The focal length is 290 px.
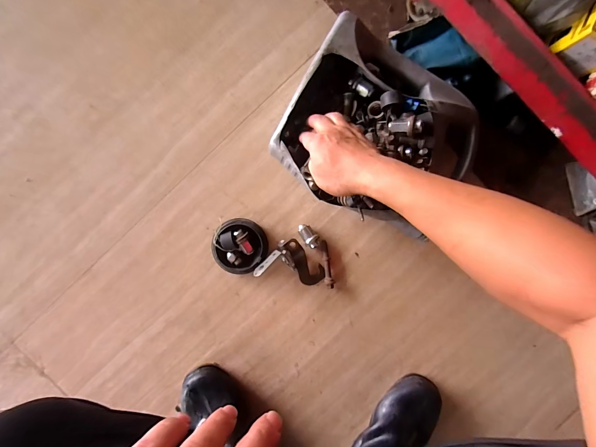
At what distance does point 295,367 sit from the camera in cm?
52.4

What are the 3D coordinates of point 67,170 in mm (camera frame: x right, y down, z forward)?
(-400, -91, 496)

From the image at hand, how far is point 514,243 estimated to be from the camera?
0.24 m

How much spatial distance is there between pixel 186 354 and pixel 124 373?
0.366ft

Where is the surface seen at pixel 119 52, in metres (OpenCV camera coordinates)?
(-0.308, -0.296, 0.492)

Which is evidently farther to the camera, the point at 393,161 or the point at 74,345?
the point at 74,345

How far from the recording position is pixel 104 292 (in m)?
0.51

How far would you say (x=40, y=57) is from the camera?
49.3 cm

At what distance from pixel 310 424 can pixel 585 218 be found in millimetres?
618

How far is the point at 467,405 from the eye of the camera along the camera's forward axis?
0.55 m

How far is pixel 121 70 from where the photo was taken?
0.49 metres

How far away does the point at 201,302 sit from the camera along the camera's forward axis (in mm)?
512

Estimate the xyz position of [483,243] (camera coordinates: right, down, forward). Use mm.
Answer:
(165, 18, 257)

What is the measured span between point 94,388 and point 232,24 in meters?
0.69

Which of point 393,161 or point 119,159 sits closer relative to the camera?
point 393,161

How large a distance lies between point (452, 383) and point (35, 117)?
2.925ft

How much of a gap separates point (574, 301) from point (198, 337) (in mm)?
506

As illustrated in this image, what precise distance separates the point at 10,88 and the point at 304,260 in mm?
596

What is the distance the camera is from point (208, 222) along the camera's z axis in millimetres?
509

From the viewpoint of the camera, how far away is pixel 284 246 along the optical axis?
48.2 centimetres

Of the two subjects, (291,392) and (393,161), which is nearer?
(393,161)
